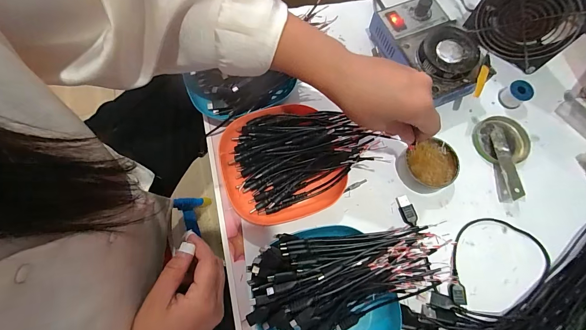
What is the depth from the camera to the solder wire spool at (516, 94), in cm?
39.5
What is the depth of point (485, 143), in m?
0.382
